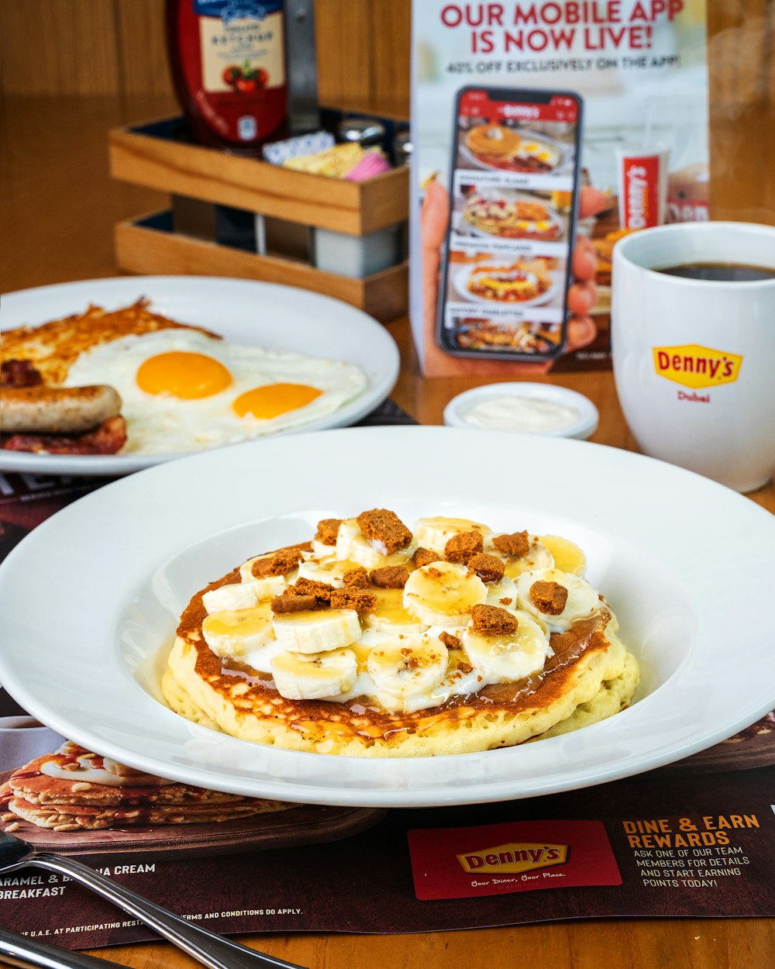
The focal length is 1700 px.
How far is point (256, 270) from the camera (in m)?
0.874
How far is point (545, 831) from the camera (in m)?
0.519
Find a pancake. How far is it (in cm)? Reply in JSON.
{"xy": [421, 634], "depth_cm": 54.6}
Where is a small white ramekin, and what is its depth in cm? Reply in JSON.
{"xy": [529, 392], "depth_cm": 72.6}
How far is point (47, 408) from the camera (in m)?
0.691
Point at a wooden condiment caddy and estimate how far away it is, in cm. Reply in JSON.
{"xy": [260, 198], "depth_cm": 84.8}
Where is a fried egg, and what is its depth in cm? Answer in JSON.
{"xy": [212, 387], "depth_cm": 74.6}
